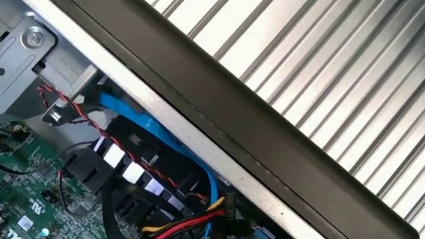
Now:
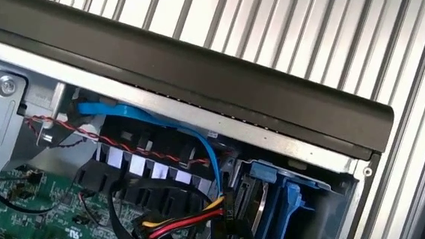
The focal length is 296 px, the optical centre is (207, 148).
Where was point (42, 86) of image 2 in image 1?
[69, 54]
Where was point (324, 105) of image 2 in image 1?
[354, 204]
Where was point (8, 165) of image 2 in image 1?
[0, 118]
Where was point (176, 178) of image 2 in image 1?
[169, 201]
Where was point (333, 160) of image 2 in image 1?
out of view
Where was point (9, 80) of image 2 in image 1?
[38, 32]
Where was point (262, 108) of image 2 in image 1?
[291, 182]
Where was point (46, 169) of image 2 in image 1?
[36, 130]
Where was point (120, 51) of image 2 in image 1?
[169, 61]
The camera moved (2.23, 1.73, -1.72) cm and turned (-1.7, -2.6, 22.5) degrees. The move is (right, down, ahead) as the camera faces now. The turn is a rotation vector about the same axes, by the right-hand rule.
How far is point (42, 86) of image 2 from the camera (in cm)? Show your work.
In image 1: (69, 54)
Lens distortion: small
Without the rotation = (69, 54) rotated by (1.7, 2.6, -22.5) degrees = (57, 103)
Shift in y = 103 − 86 = 17 px
Pixels from centre = 103 − 148 = -45 px
Depth = (focal length × move down − pixels from centre × move ahead) / shift = (296 × 1.73 − (-45) × (-1.72)) / 17 = (512.08 − 77.4) / 17 = 434.68 / 17 = 25.6 cm
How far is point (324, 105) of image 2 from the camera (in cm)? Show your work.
In image 1: (354, 204)
Lens distortion: small
Without the rotation = (354, 204) rotated by (1.7, 2.6, -22.5) degrees = (379, 132)
Shift in x = 379 − 324 = 55 px
Pixels from centre = 379 − 207 = 172 px
Depth = (focal length × move right − pixels from centre × move ahead) / shift = (296 × 2.23 − 172 × (-1.72)) / 55 = (660.08 − (-295.84)) / 55 = 955.92 / 55 = 17.4 cm
